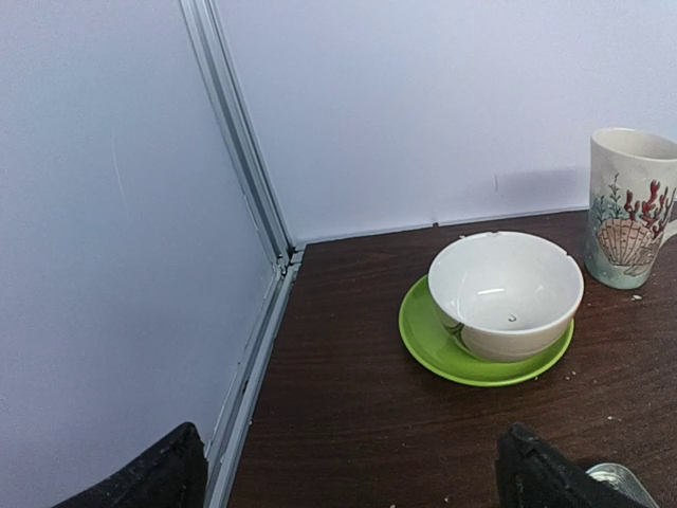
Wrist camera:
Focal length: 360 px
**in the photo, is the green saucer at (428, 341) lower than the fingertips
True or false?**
false

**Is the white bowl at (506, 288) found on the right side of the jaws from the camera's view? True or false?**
true

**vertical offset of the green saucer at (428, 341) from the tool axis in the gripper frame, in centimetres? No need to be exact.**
9 down

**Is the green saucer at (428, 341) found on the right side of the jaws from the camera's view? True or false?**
true

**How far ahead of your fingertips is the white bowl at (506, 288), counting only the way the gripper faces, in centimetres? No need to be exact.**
19

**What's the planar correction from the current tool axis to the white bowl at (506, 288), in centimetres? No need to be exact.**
13 right and 5 down

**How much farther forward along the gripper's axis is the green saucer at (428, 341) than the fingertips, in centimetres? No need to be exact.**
17

